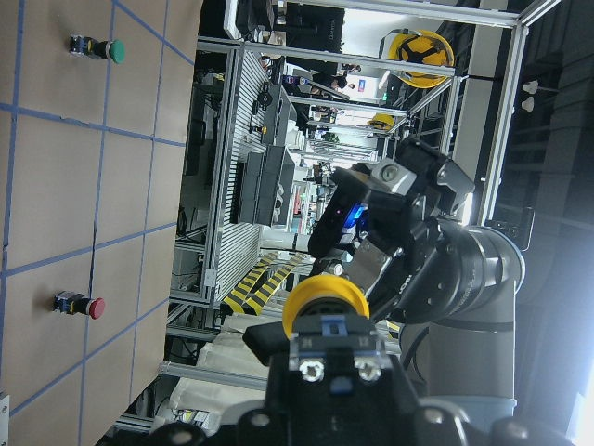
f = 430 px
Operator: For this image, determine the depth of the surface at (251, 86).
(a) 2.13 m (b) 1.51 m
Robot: (a) 2.13 m
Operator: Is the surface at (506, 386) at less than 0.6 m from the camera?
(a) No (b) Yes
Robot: (b) Yes
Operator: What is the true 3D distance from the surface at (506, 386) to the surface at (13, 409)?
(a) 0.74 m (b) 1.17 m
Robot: (a) 0.74 m
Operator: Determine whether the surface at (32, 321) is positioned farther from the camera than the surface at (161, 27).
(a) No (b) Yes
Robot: (a) No
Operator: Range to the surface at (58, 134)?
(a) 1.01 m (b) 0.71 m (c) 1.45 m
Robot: (b) 0.71 m
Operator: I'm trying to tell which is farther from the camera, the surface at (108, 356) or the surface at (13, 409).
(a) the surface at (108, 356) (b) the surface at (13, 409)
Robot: (a) the surface at (108, 356)
